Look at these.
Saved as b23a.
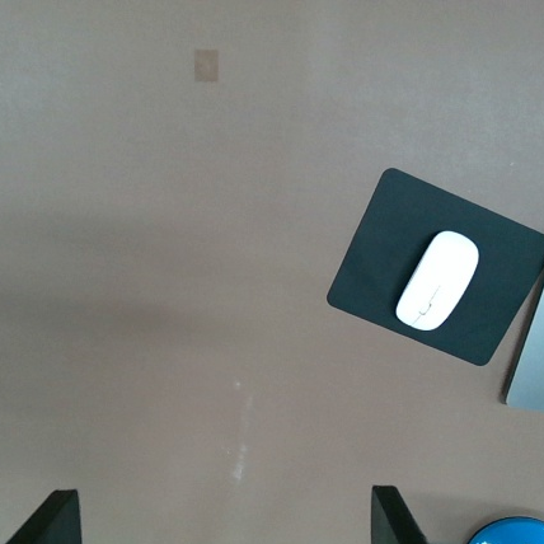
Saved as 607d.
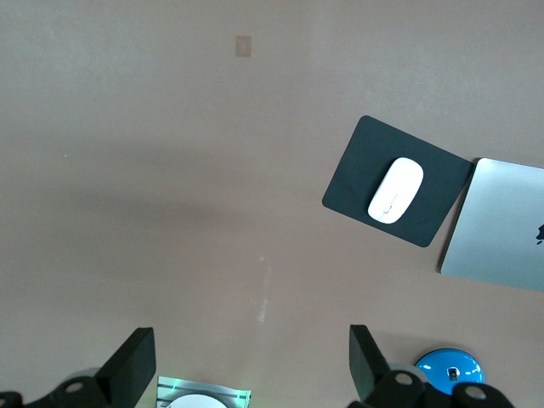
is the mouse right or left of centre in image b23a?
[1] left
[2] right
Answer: 2
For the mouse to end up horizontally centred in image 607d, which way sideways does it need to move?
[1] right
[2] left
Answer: 2
